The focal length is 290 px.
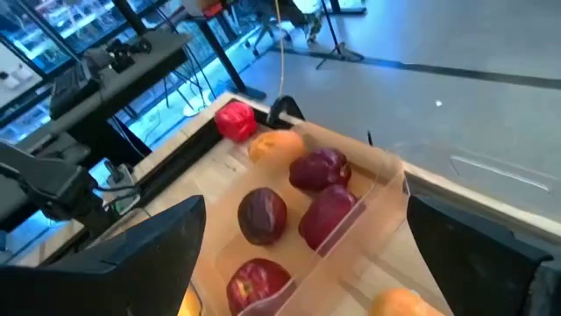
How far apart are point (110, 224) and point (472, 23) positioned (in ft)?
8.29

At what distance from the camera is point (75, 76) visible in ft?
3.00

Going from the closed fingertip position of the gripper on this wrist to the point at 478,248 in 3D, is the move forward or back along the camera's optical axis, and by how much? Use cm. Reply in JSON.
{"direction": "back", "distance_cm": 3.5}

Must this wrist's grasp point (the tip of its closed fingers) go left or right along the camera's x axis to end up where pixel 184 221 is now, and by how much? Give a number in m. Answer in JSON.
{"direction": "left", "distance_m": 0.042}

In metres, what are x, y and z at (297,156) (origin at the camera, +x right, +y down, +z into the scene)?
(0.019, -0.005, 0.452)

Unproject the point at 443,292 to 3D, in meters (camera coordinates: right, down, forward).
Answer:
(0.050, 0.042, 0.089)

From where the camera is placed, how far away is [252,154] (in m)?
0.47

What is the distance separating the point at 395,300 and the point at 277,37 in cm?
350.8

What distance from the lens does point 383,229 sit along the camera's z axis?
1.102 ft

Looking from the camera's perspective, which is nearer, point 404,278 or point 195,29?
point 404,278

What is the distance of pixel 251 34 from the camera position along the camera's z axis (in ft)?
11.43

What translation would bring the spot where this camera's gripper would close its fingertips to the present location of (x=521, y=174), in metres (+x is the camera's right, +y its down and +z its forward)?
(0.175, -0.007, 0.115)

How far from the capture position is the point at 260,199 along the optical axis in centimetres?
37.6

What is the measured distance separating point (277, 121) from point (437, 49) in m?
1.95

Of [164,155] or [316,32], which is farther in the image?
[316,32]

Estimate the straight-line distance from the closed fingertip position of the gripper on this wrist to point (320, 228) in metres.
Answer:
0.21

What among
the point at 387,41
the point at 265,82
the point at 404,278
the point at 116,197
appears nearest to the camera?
the point at 404,278

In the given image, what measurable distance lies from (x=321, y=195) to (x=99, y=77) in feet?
2.79

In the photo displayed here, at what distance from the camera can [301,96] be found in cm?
236.0

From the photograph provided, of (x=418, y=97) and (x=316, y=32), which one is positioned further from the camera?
(x=316, y=32)

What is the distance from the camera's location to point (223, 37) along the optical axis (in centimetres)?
343.8

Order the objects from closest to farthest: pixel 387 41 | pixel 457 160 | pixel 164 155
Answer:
1. pixel 457 160
2. pixel 164 155
3. pixel 387 41

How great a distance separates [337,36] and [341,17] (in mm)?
427

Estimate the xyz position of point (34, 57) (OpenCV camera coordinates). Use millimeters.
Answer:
(-2265, -921, 2553)

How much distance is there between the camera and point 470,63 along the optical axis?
178.3 cm

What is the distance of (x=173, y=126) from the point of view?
9.163 ft

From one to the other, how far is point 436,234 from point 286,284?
0.20 m
